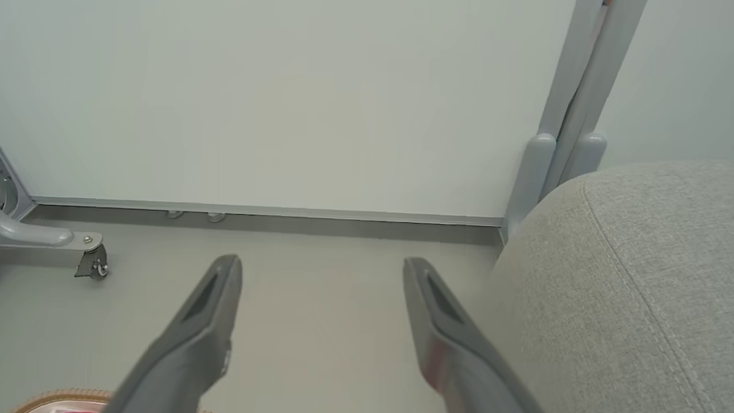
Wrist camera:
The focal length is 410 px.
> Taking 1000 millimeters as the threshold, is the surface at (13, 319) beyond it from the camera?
nope
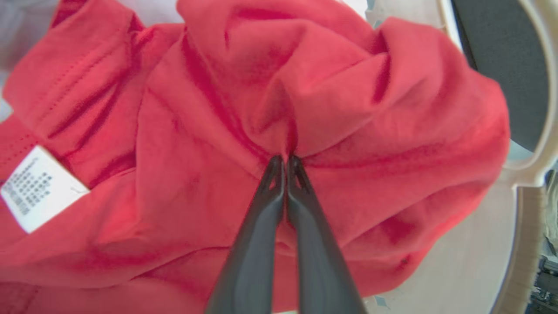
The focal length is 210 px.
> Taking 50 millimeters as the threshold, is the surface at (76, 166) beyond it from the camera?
yep
